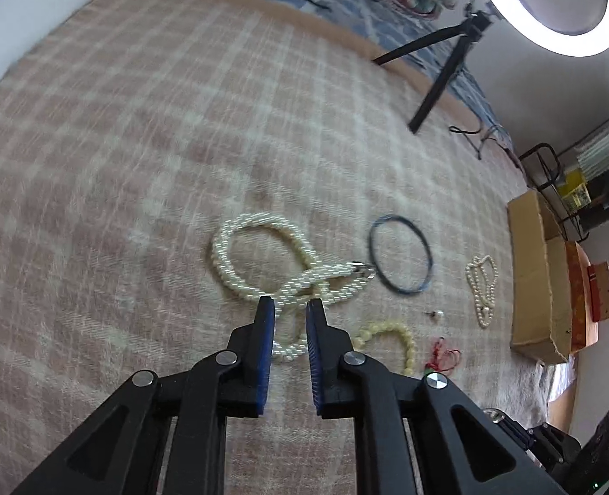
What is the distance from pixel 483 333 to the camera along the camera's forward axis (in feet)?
0.79

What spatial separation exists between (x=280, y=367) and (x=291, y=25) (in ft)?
1.30

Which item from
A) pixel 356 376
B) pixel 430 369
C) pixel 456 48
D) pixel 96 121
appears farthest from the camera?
pixel 456 48

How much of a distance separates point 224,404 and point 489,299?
1.015 ft

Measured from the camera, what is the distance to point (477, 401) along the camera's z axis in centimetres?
21.2

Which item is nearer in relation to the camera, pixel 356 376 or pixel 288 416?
pixel 356 376

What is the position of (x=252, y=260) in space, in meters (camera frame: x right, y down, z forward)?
(-0.031, 0.008, 0.162)

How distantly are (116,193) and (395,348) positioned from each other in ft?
0.72

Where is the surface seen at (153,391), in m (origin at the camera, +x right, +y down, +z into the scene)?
(-0.043, 0.043, 0.062)

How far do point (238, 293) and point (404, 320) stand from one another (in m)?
0.13

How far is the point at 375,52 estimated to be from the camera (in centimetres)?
35.1

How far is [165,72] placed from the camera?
0.17 metres

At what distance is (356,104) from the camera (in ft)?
0.86

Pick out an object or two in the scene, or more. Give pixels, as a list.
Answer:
- pearl necklace [253, 250]

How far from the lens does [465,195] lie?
306 millimetres

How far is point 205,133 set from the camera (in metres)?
0.17

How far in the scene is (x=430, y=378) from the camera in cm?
6.6

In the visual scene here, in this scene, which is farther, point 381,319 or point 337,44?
point 337,44
